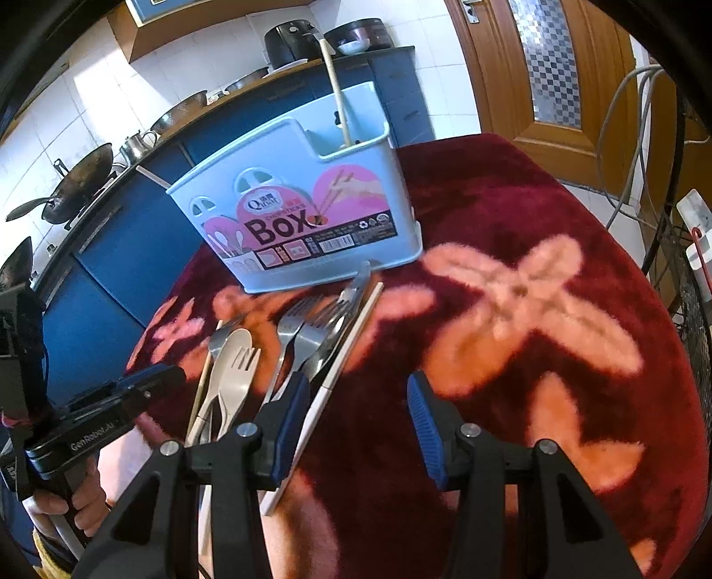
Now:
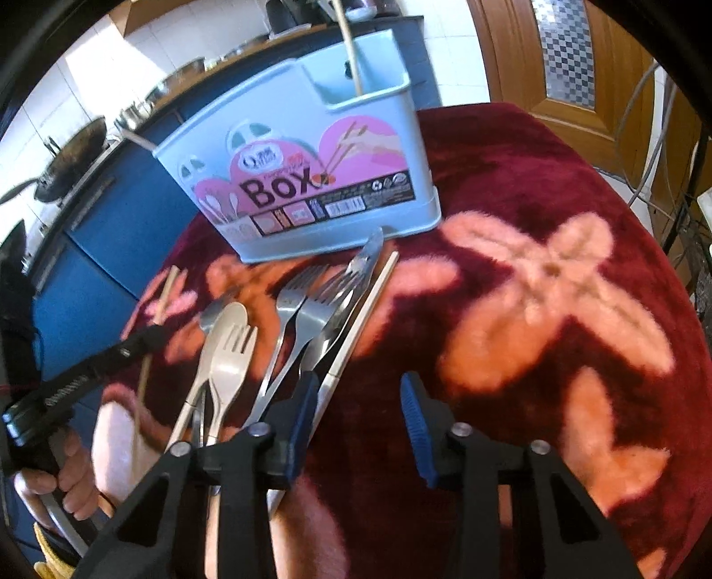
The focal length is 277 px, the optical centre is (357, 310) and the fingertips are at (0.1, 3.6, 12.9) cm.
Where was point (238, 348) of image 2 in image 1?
[243, 366]
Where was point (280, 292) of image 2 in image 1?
[281, 319]
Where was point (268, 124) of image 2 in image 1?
[270, 172]
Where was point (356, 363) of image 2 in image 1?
[346, 377]
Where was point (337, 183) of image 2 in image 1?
[329, 223]
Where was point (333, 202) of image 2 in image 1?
[326, 240]
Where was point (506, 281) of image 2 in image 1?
[477, 303]
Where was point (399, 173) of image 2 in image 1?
[382, 213]
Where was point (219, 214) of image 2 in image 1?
[226, 249]
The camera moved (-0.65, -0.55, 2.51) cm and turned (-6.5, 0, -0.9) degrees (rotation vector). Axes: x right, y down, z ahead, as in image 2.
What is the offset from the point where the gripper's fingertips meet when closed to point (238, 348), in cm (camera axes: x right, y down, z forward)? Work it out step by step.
Same point in image 1: (243, 366)
Lens distortion: too large to triangulate
Depth ≈ 16.5 cm
Right of the camera ≈ -7.6 cm
Down from the camera ≈ 2.4 cm
Offset = (right, down, depth) - fingertips = (-7.6, 2.4, 16.5) - (0.1, 3.6, 12.9) = (-7.7, -1.2, 3.6) cm
Between the fingers? no
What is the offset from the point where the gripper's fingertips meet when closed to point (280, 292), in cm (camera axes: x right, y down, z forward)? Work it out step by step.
Same point in image 1: (281, 319)
Lens distortion: small
With the camera's turn undone = (281, 319) rotated by (6.5, 0, 0.9) degrees = (281, 286)
Disparity in y = 286 - 292 = -6 px, too small to triangulate
Depth ≈ 18.6 cm
Right of the camera = (x - centre x) · depth / focal length = (280 - 357) · 18.6 / 277 = -5.2 cm
Down from the camera = (y - centre y) · depth / focal length = (292 - 310) · 18.6 / 277 = -1.2 cm
Offset = (right, down, depth) - fingertips = (-5.2, -1.2, 18.6) - (0.1, 3.6, 12.9) = (-5.3, -4.8, 5.7) cm
Between the fingers? no
